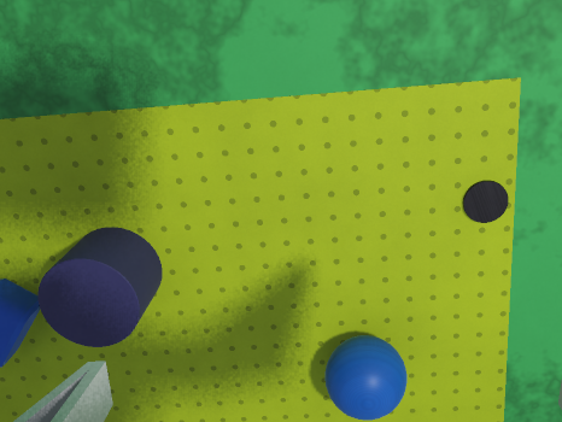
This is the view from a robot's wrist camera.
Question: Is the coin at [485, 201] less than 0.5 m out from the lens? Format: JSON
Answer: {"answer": true}

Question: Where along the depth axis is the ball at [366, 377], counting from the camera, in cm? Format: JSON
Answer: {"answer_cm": 24.8}

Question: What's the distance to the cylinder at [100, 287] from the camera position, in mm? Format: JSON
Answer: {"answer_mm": 243}

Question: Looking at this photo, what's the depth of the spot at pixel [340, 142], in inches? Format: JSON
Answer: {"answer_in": 9.7}

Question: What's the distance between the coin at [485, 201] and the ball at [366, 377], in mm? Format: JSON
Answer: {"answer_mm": 97}

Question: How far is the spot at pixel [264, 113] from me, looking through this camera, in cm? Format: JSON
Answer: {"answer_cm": 24.6}

